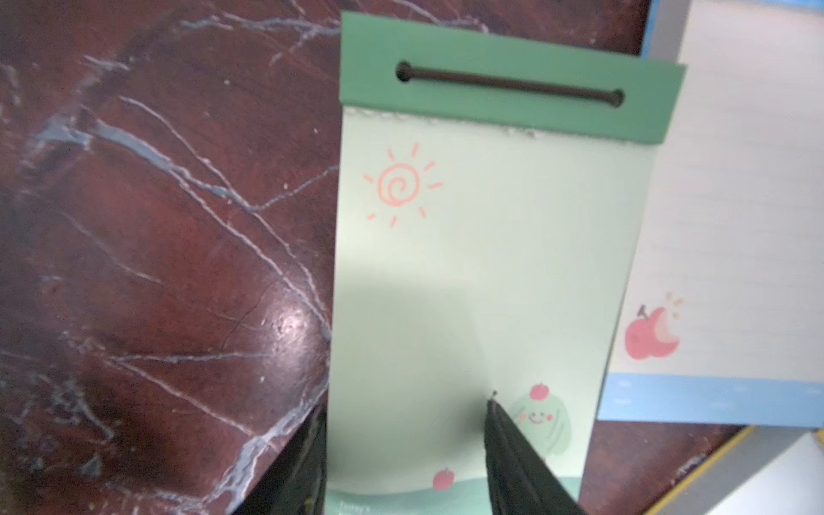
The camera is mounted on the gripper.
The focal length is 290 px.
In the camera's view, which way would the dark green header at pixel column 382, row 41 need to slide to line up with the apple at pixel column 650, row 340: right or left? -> Right
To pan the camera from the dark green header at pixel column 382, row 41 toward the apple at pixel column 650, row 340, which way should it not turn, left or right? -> Left
